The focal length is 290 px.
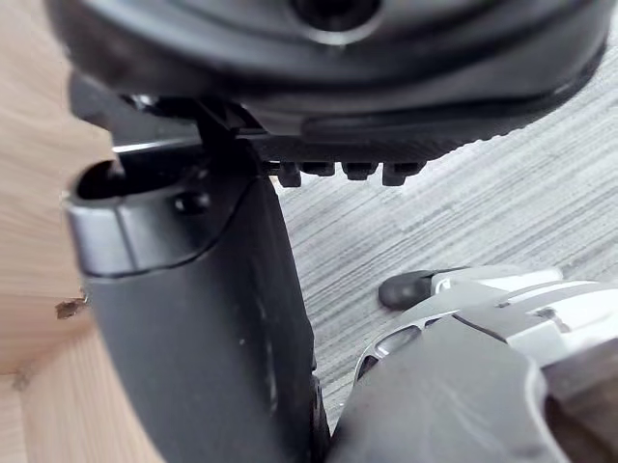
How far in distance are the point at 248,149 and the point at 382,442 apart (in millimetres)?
97

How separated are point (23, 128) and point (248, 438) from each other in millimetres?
440

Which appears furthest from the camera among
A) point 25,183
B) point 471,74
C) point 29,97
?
point 25,183

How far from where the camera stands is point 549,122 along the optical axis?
0.536 meters

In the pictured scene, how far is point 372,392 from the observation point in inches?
4.54

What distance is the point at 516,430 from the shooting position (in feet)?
0.260

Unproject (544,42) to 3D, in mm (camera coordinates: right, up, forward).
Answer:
(38, 33, 47)

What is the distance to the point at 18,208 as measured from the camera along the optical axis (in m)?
0.384

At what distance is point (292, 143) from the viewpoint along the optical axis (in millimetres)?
73

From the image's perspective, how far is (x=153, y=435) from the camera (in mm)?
65

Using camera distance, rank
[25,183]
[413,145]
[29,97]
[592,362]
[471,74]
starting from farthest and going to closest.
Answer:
[25,183] > [29,97] > [592,362] > [413,145] > [471,74]

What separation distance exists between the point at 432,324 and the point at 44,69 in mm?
438

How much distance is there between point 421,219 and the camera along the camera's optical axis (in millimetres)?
570

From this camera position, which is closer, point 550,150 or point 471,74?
point 471,74

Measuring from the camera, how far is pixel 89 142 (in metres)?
0.376

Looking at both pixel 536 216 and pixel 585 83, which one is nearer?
pixel 585 83

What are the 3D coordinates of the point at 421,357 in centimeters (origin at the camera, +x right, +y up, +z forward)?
(4.3, -4.9, 12.0)

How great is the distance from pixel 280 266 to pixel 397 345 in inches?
4.38

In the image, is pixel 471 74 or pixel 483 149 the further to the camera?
pixel 483 149

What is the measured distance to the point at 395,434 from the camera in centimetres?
9.3

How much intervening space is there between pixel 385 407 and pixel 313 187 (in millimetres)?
584

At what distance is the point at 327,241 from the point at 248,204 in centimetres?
55.9

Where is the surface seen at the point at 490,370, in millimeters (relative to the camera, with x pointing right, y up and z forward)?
(57, -44, 96)
